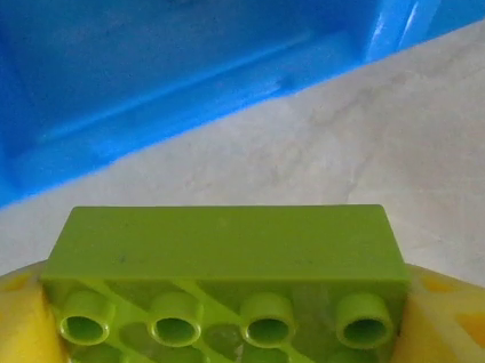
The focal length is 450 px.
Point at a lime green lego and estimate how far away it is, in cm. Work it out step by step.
Position in the image: (184, 297)
Endpoints: (49, 299), (404, 299)
Apparent span = 404 - 49 = 355 px
Physical span ≈ 6.2 cm
Distance = focal length * physical span / apparent span = 450 * 6.2 / 355 = 7.9 cm
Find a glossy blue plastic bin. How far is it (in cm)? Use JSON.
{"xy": [29, 56], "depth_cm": 19.9}
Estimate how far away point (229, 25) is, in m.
0.209
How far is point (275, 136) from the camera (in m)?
0.217
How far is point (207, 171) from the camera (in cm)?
21.4
